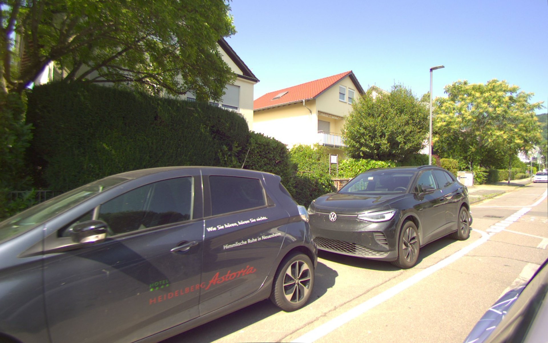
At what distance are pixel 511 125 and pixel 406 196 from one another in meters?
28.1

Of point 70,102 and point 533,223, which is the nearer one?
point 70,102

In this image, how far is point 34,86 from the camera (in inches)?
223

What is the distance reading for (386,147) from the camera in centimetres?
1494

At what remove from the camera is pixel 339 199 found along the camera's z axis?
511 centimetres

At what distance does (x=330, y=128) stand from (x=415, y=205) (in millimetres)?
21572

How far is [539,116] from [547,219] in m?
21.3

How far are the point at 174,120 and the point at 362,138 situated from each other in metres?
11.7

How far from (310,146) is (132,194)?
20.6m

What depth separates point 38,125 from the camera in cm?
567

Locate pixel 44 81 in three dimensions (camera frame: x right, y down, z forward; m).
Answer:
(-4.52, -1.67, 5.69)

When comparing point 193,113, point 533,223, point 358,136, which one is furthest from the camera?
point 358,136

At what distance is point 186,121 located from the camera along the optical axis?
7.24m

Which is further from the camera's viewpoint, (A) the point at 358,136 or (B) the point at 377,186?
(A) the point at 358,136

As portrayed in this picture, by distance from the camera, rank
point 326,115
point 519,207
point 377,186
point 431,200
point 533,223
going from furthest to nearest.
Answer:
point 326,115
point 519,207
point 533,223
point 377,186
point 431,200

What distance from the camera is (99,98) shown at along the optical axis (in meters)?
6.03

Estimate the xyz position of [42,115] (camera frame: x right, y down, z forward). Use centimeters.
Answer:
(-449, -99, 558)

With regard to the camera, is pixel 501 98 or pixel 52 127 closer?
pixel 52 127

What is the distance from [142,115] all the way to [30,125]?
7.26 ft

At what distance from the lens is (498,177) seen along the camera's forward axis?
3345 cm

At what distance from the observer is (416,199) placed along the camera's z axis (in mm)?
4746

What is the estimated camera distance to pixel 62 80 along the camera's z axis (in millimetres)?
5856

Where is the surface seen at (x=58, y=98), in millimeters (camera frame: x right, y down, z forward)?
(-4181, -1319, 5602)
